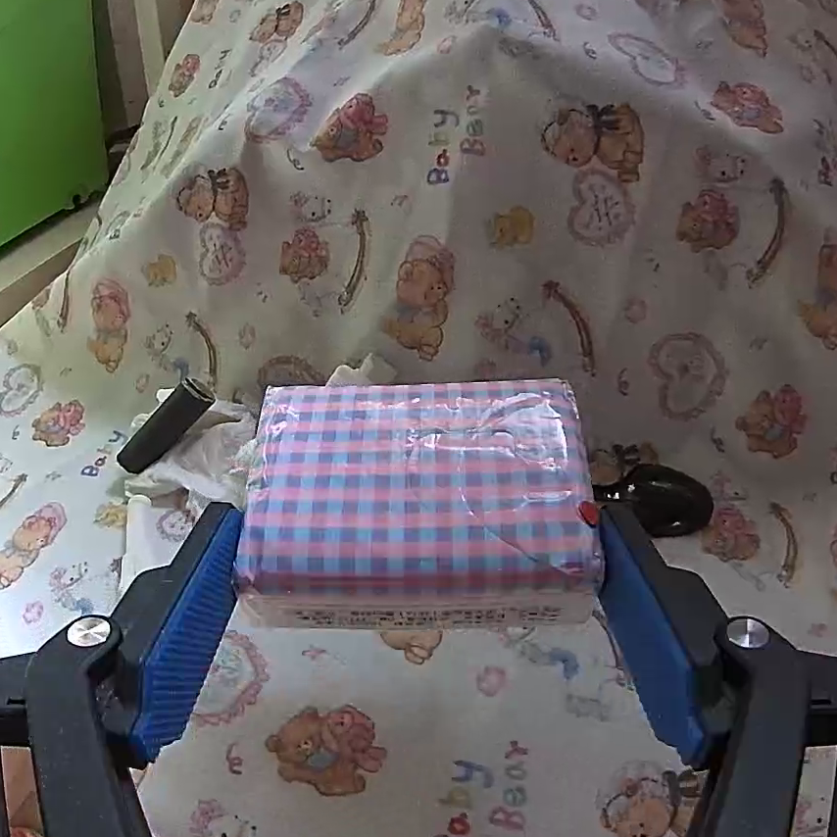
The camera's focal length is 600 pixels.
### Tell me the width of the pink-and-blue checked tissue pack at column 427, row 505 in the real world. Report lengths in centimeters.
6.8

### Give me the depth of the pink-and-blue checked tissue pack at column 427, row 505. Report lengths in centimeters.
11.4

